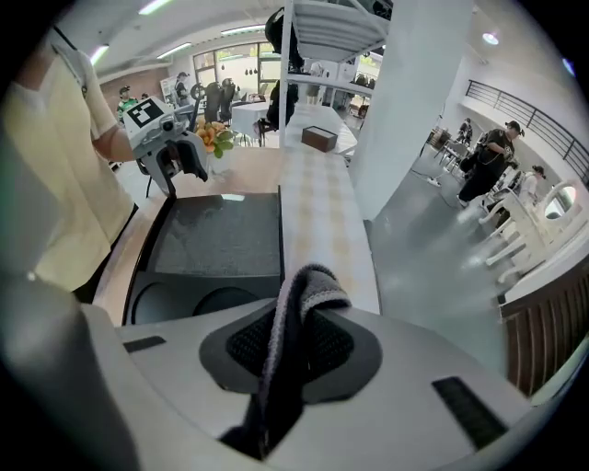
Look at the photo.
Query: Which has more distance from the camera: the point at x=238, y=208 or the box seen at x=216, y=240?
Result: point at x=238, y=208
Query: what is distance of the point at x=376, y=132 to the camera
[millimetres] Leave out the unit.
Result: 496
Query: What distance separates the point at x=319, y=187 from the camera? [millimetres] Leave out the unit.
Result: 352
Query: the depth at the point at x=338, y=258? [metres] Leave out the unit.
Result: 0.243
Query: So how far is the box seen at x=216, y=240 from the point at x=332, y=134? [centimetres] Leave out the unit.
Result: 95.4
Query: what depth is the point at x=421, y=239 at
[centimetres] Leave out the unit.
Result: 102.1
